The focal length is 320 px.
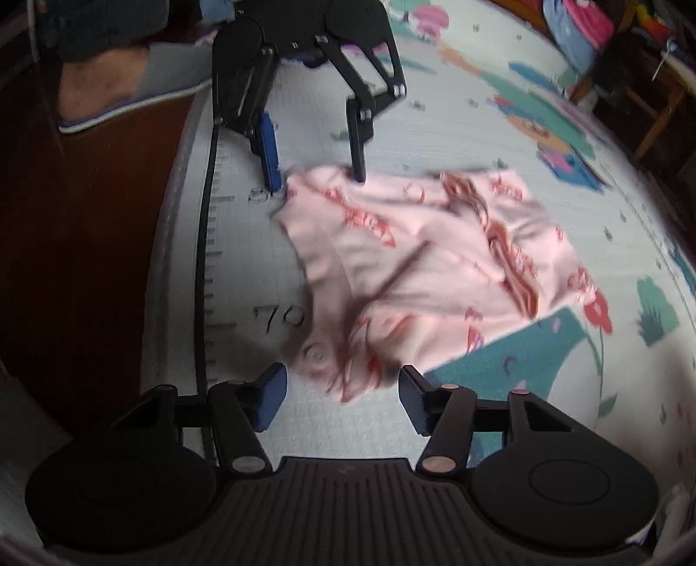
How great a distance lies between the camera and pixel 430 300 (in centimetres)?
20.6

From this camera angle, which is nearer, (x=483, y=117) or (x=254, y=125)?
(x=254, y=125)

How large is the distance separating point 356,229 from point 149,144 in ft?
0.713

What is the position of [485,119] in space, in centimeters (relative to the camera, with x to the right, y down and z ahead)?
(22.8, -27.5, 42.1)

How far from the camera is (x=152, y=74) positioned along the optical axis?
10.44 inches

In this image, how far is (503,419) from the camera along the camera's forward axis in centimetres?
7.7

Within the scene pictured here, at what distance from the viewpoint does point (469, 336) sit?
20.0 centimetres

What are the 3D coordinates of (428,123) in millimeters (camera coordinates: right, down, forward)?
(109, -215, 357)

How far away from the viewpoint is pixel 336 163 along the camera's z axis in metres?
0.270

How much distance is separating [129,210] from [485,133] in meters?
0.443

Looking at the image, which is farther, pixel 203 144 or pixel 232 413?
pixel 203 144

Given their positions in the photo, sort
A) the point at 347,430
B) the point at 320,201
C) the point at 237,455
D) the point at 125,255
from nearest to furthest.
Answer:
1. the point at 237,455
2. the point at 347,430
3. the point at 125,255
4. the point at 320,201

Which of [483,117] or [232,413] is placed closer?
[232,413]

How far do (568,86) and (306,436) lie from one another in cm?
150.3

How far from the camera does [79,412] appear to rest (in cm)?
12.9

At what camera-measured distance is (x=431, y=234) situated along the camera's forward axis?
23.6 cm

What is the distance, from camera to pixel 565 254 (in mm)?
257

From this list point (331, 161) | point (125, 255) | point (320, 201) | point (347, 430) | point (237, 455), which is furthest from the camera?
point (331, 161)

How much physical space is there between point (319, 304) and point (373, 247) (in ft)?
0.197

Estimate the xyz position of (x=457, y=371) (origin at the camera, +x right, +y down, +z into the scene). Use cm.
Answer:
(7.3, 4.9, 19.2)

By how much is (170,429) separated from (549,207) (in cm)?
41.7

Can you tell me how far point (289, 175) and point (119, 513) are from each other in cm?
24.6

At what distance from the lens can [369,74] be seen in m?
0.413
